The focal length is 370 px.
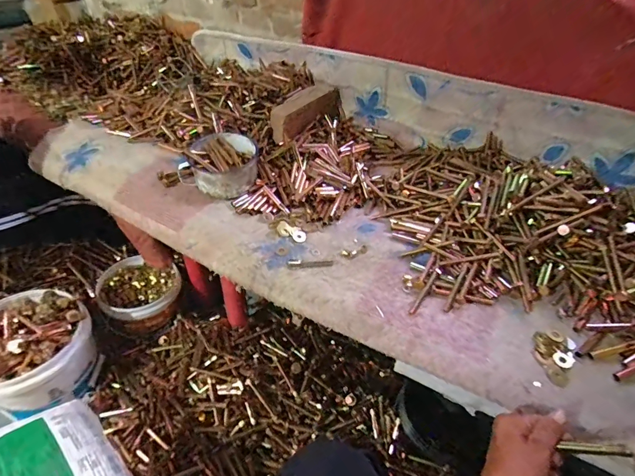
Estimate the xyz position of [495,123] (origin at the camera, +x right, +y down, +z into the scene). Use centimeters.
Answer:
(44.5, -28.7, 91.2)

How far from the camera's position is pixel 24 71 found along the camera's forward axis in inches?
52.07

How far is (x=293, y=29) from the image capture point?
1102mm

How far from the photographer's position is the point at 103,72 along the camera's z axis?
4.276 ft

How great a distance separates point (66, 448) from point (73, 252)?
2.517 feet

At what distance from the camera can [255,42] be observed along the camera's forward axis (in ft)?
3.977

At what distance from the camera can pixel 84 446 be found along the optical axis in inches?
23.23

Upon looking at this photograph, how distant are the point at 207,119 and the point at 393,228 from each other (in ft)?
1.808

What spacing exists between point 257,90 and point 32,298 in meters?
0.788

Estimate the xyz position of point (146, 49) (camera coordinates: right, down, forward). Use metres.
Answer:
(-0.608, -0.673, 1.301)

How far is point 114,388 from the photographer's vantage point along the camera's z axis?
3.141ft

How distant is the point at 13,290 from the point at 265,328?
76.8 centimetres

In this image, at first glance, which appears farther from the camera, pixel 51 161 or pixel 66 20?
pixel 66 20

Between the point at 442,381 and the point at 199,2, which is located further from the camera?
the point at 199,2

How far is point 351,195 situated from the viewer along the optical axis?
837 millimetres

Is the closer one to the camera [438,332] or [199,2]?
[438,332]

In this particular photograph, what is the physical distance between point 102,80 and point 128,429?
1143 mm

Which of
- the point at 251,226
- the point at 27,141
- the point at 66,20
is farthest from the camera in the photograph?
the point at 66,20

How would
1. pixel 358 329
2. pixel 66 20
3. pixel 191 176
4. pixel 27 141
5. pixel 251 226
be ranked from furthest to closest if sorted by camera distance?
pixel 66 20 → pixel 27 141 → pixel 191 176 → pixel 251 226 → pixel 358 329

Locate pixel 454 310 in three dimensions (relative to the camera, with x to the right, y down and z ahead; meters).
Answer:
(0.227, 0.120, 0.606)

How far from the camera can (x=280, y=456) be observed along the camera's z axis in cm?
79.7

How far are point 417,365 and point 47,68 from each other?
1.608 m

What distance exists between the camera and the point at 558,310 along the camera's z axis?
0.617 m
